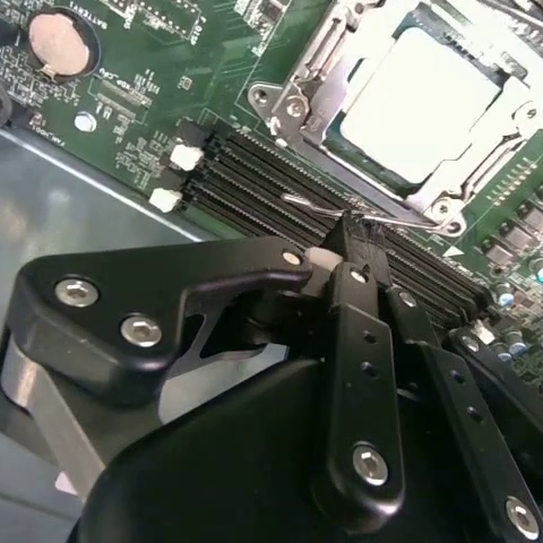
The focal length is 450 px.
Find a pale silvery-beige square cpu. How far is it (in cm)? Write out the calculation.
Location: (422, 103)
Edges: (381, 164), (457, 54)
Size in the image = sqrt((457 - 381)^2 + (164 - 54)^2) = 134 px
Physical size ≈ 4.4 cm
Distance from the camera = focal length * physical size / size in the image = 450 * 4.4 / 134 = 14.8 cm
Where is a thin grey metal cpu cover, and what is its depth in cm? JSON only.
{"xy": [529, 112], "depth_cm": 15.8}
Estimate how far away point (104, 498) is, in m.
0.05
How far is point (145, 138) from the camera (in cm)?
17.4
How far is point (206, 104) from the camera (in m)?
0.17
